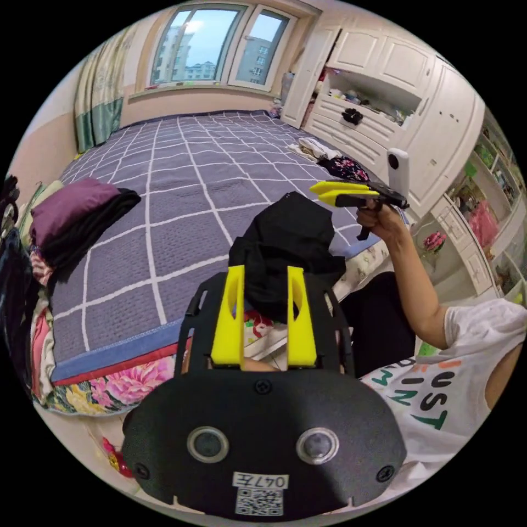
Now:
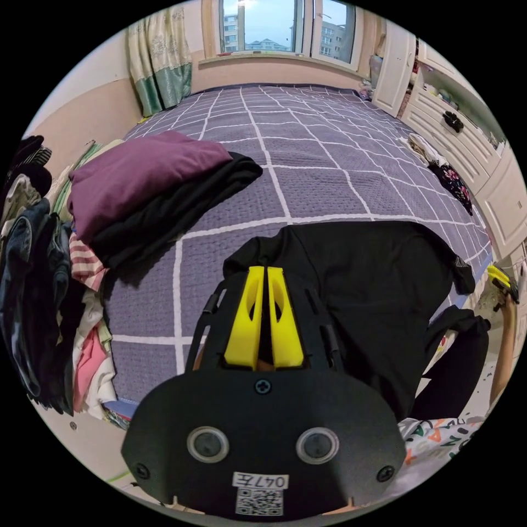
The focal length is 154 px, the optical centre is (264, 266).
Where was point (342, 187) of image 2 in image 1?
[197, 196]
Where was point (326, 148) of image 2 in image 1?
[199, 170]
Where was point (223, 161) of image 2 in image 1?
[114, 196]
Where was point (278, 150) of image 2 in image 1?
[159, 180]
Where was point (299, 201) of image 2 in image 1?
[159, 213]
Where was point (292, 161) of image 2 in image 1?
[165, 186]
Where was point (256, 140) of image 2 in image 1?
[146, 174]
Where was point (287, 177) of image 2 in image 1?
[157, 198]
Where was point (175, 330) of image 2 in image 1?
[83, 300]
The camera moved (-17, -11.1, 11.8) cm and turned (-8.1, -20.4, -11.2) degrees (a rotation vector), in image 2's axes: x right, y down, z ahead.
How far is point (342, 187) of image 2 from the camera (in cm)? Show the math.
Same point in image 1: (197, 196)
Lens distortion: too large to triangulate
Depth by eye ≈ 27.9 cm
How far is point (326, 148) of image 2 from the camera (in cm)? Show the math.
Same point in image 1: (199, 170)
Lens distortion: too large to triangulate
Depth by eye ≈ 34.5 cm
